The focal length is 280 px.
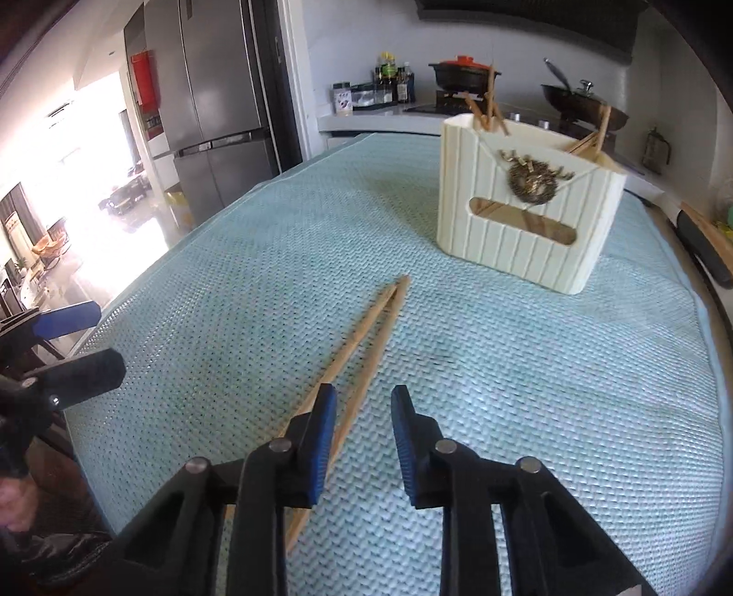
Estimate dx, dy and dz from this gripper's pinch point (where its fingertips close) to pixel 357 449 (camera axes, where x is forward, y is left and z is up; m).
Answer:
(0.017, 0.004, -0.038)

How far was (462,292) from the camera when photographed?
0.729ft

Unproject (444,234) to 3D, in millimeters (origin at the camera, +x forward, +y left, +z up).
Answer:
(250, -78, 78)

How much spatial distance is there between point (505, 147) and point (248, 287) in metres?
0.25

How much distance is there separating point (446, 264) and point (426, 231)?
0.194 feet

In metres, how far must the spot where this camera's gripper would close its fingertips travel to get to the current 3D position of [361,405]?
0.04

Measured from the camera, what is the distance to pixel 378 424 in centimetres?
15.6

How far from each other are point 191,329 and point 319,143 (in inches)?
30.93

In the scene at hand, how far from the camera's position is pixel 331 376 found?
0.18 meters

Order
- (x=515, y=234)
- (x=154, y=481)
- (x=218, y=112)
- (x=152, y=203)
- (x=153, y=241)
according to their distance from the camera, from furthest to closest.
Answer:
(x=152, y=203), (x=153, y=241), (x=218, y=112), (x=515, y=234), (x=154, y=481)

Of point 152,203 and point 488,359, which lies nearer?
point 488,359

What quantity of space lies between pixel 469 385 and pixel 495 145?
0.17 meters

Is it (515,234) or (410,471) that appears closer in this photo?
(410,471)

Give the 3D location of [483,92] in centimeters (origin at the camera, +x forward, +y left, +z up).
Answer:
(64.1, -40.0, 73.9)

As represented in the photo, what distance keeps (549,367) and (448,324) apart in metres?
0.08

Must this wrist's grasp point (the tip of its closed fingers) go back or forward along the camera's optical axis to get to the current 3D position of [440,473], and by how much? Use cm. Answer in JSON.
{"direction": "back", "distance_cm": 5.8}

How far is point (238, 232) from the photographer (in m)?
0.34

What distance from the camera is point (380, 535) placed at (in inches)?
4.38

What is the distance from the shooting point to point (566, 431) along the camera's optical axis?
0.440ft

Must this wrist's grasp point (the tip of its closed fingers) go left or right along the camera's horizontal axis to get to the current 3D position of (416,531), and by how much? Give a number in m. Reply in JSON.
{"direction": "right", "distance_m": 0.027}

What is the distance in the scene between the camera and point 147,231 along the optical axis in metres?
2.73

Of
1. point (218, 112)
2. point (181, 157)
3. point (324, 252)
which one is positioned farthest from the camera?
point (181, 157)

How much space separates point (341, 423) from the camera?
15.6 cm

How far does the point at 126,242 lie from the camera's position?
8.698 feet

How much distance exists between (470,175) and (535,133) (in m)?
0.14

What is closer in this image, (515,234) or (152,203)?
(515,234)

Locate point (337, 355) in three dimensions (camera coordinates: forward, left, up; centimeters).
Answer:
(18.9, 1.6, -2.6)
